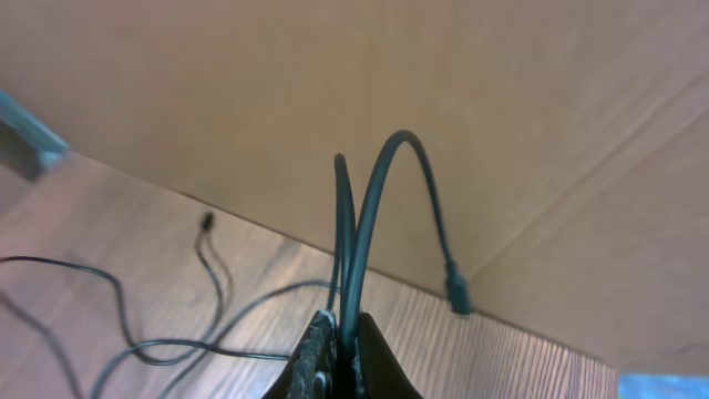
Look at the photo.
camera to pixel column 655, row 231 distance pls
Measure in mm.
211 mm
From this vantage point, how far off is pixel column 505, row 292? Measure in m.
0.356 m
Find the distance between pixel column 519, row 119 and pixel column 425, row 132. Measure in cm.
5.3 cm
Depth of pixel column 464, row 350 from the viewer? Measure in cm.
40.9 cm
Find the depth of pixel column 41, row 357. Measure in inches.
16.2 in
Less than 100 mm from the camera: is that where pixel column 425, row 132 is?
Nope
